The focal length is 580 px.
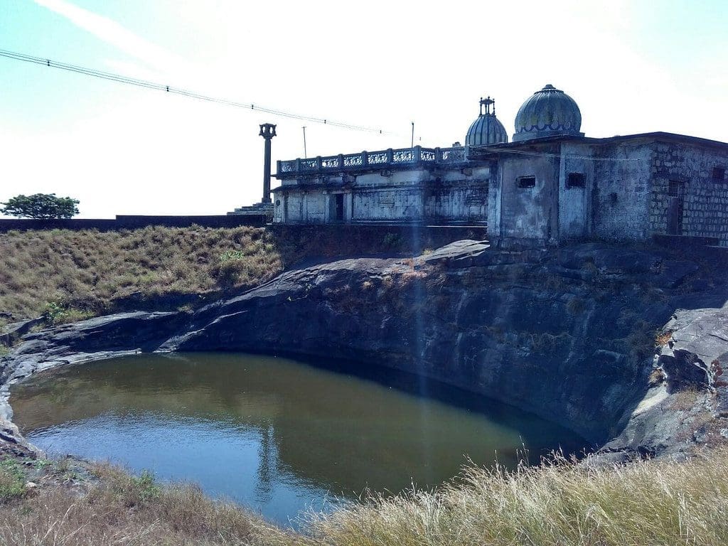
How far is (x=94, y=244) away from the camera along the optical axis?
30.6 meters

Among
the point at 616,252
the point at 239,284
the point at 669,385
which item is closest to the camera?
the point at 669,385

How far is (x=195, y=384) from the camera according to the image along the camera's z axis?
66.0ft

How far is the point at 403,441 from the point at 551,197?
917 cm

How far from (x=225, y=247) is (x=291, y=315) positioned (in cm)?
810

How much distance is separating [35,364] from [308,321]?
1062 centimetres

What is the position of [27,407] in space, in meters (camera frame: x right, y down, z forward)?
(-10.36, 4.14, 17.70)

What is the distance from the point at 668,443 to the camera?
9539mm

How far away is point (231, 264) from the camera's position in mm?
28609

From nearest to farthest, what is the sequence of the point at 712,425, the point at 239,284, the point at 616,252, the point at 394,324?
the point at 712,425
the point at 616,252
the point at 394,324
the point at 239,284

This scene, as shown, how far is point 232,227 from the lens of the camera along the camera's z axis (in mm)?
33219

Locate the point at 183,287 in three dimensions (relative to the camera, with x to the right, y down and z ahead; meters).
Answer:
(-8.58, 0.69, 27.41)

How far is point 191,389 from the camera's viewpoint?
1953cm

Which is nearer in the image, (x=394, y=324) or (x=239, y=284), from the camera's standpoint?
(x=394, y=324)

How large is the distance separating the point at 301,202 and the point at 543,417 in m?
20.6

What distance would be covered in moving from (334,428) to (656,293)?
9.02 metres

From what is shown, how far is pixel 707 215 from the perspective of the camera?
18.7 m

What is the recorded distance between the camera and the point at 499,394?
17.2 meters

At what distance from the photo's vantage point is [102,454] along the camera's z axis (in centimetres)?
1356

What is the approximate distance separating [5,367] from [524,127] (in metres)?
20.8

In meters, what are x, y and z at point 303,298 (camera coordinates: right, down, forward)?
(-2.65, 1.10, 25.06)

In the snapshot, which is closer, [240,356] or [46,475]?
[46,475]

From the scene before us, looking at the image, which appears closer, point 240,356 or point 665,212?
point 665,212
